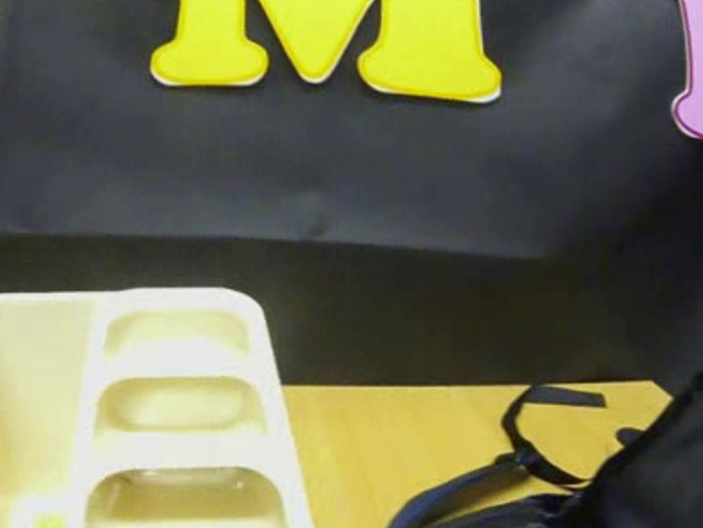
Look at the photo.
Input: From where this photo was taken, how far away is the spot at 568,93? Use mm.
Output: Roughly 533 millimetres.
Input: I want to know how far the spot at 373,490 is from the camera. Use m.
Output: Roughly 0.425 metres.
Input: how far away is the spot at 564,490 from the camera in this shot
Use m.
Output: Roughly 0.461 metres.
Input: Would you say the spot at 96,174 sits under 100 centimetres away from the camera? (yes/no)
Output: Yes.
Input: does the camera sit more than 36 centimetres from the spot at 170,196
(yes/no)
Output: Yes.
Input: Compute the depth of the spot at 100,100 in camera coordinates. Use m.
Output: Roughly 0.499 metres.
